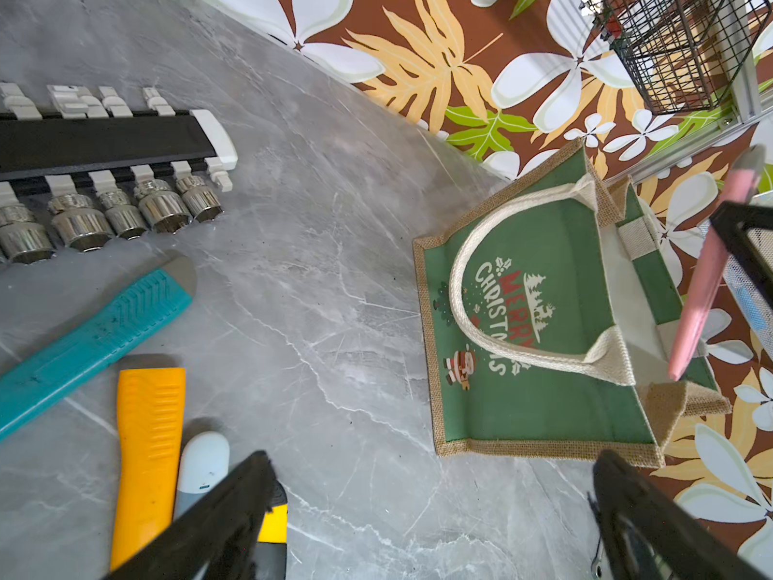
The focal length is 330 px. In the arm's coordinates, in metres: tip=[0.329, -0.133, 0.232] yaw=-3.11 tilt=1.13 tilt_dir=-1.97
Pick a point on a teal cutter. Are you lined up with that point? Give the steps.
Teal cutter: pixel (80, 340)
Where the gripper would land if lowered vertically: (236, 475)
Error right in the image ≈ -0.108 m
Error up in the image ≈ 0.068 m
Image right, in the arm's axes = (cos(yaw), sin(yaw)) = (cos(-3.11), sin(-3.11)) = (-1.000, -0.032)
Image up, in the arm's axes = (-sin(yaw), cos(yaw)) = (0.032, -1.000)
Move = error right × image right + error up × image up = -0.108 × (-1.000, -0.032) + 0.068 × (0.032, -1.000) = (0.110, -0.065) m
Target = tip + move = (0.329, -0.133) + (0.110, -0.065) = (0.439, -0.198) m
Length of the move = √(0.110² + (-0.065)²) = 0.128 m
Lined up (within 0.02 m)? 0.128 ≥ 0.02, so no
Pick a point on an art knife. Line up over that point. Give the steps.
Art knife: pixel (702, 281)
Where the gripper would land if lowered vertically: (236, 475)
Error right in the image ≈ 0.187 m
Error up in the image ≈ 0.104 m
Image right, in the arm's axes = (cos(yaw), sin(yaw)) = (cos(-3.11), sin(-3.11)) = (-1.000, -0.032)
Image up, in the arm's axes = (-sin(yaw), cos(yaw)) = (0.032, -1.000)
Move = error right × image right + error up × image up = 0.187 × (-1.000, -0.032) + 0.104 × (0.032, -1.000) = (-0.184, -0.110) m
Target = tip + move = (0.329, -0.133) + (-0.184, -0.110) = (0.145, -0.243) m
Length of the move = √((-0.184)² + (-0.110)²) = 0.214 m
Lined up before the move (within 0.02 m)? 0.214 ≥ 0.02, so no
